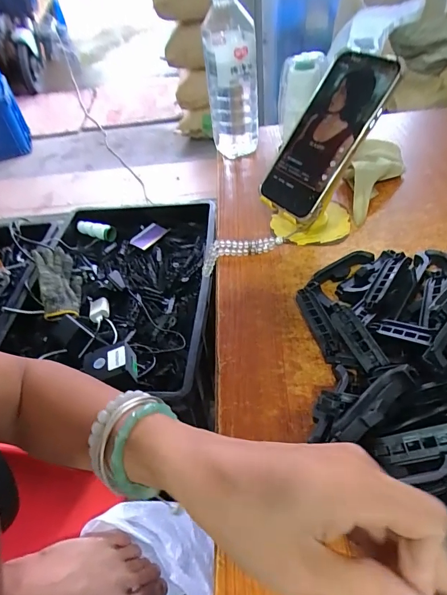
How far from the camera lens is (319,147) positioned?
1.295ft

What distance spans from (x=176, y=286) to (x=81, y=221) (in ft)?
1.278

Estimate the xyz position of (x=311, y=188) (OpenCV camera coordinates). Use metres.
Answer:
(0.090, -0.112, 0.394)

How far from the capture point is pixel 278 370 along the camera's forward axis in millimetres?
323

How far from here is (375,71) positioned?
37.2 cm

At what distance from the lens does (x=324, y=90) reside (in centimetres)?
39.9

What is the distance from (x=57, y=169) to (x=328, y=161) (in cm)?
211.9

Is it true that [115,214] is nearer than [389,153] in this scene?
No

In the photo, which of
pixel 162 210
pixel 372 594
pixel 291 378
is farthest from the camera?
pixel 162 210

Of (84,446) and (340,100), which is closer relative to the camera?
(84,446)

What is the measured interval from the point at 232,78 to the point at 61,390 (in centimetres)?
45.4

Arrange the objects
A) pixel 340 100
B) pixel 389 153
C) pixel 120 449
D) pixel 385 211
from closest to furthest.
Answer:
pixel 120 449 → pixel 340 100 → pixel 385 211 → pixel 389 153

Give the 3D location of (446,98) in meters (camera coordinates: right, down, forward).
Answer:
(0.488, -0.437, 0.842)

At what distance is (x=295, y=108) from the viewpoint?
0.567m

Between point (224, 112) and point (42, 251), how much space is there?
599mm

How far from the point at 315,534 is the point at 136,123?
8.155 feet

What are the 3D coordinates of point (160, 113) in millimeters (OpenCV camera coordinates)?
(-385, -1132, 2354)

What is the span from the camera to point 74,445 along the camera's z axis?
272 millimetres

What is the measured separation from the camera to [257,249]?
1.400ft

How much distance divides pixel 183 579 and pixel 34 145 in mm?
2544

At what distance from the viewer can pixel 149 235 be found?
1025 millimetres

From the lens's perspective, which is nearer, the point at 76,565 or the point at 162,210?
the point at 76,565

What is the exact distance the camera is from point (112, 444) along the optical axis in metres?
0.223
